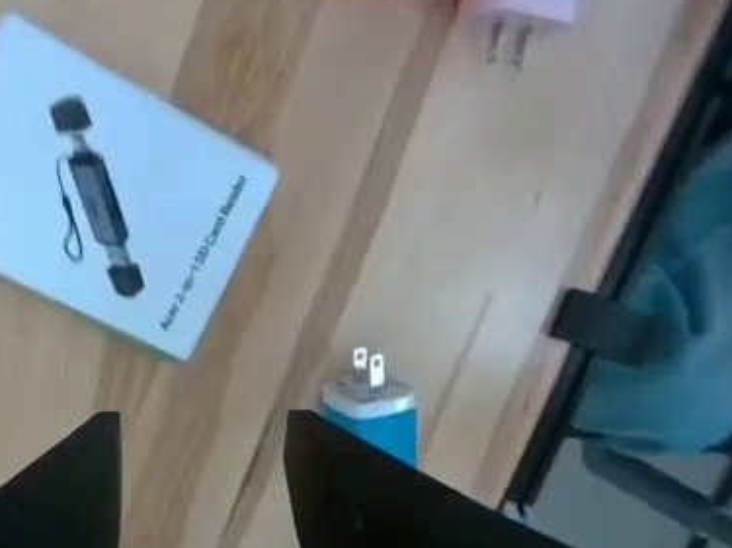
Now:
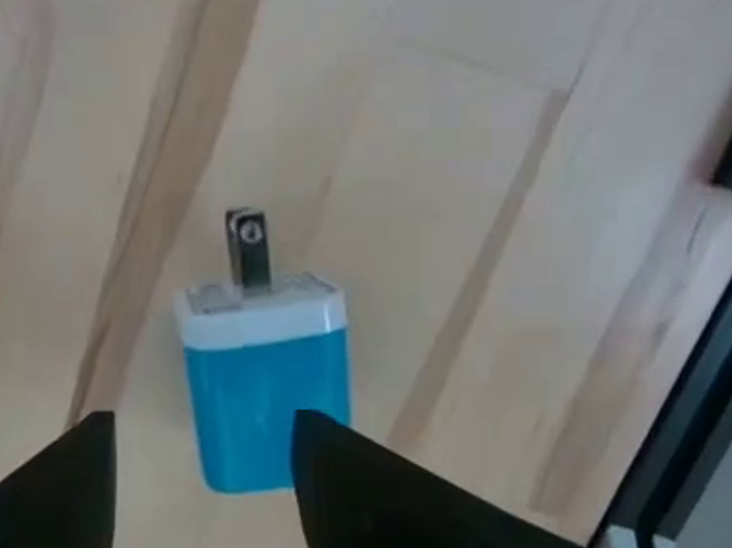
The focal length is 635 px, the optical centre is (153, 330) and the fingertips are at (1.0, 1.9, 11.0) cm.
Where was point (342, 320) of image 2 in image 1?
[413, 405]
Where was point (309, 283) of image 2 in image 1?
[393, 386]
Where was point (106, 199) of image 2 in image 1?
[289, 337]
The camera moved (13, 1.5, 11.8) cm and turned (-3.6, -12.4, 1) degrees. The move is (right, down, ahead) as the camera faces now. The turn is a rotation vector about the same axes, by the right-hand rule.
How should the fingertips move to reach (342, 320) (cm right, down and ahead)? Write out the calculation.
In image 1: (413, 405)
Lens distortion: small
With the camera's turn undone = (413, 405) rotated by (3.6, 12.4, -1) degrees = (591, 365)
Disparity in x = 591 - 342 = 249 px
Pixels from centre = 591 - 153 = 438 px
Depth = (focal length * move right - pixels from centre * move ahead) / disparity = (635 * 13 - 438 * 11.8) / 249 = (8255 - 5168.4) / 249 = 3086.6 / 249 = 12.4 cm
Right of the camera = (x - centre x) * depth / focal length = (342 - 153) * 12.4 / 635 = 3.7 cm
Down from the camera = (y - centre y) * depth / focal length = (320 - 330) * 12.4 / 635 = -0.2 cm
Offset = (right, down, depth) - fingertips = (3.7, -0.2, 12.4) - (1.0, 1.9, 11.0) = (2.7, -2.1, 1.4) cm
Is that point where the fingertips would close? no
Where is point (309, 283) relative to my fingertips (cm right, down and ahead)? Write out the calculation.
In image 1: (393, 386)
Lens distortion: small
With the camera's turn undone = (393, 386) rotated by (3.6, 12.4, -1) degrees = (567, 344)
Disparity in x = 567 - 309 = 258 px
Pixels from centre = 567 - 153 = 414 px
Depth = (focal length * move right - pixels from centre * move ahead) / disparity = (635 * 13 - 414 * 11.8) / 258 = (8255 - 4885.2) / 258 = 3369.8 / 258 = 13.1 cm
Right of the camera = (x - centre x) * depth / focal length = (309 - 153) * 13.1 / 635 = 3.2 cm
Down from the camera = (y - centre y) * depth / focal length = (283 - 330) * 13.1 / 635 = -1.0 cm
Offset = (right, down, depth) - fingertips = (3.2, -1.0, 13.1) - (1.0, 1.9, 11.0) = (2.2, -2.9, 2.1) cm
Is that point where the fingertips would close? no
